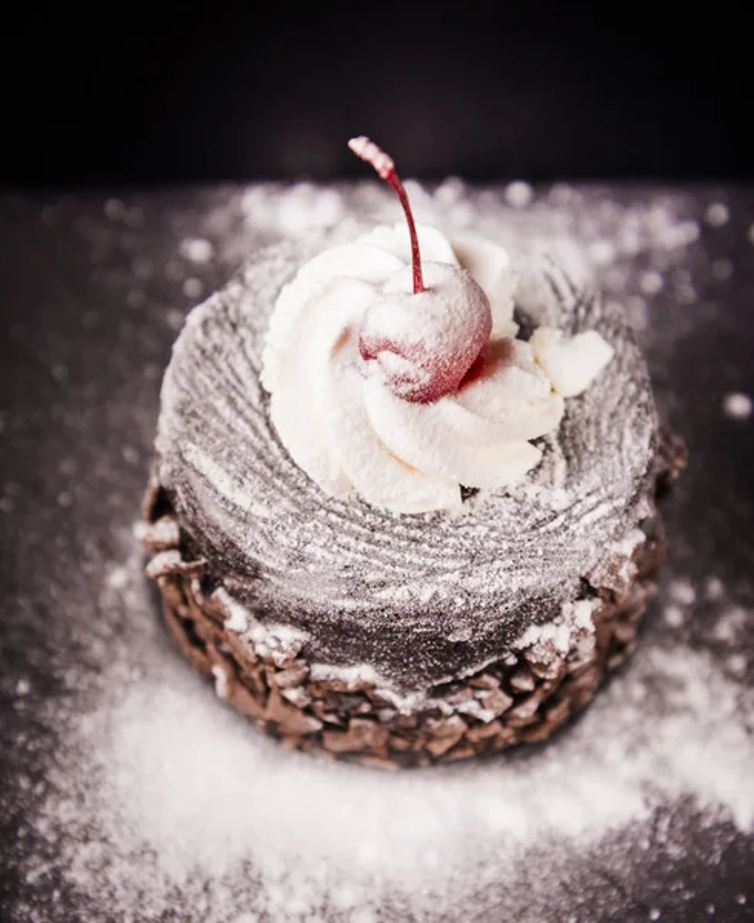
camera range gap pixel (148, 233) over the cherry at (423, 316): 116 millimetres
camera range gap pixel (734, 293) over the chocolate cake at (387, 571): 104 millimetres
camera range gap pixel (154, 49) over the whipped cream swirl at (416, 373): 109 millimetres
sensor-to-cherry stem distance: 240 millimetres
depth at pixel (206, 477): 261 millimetres
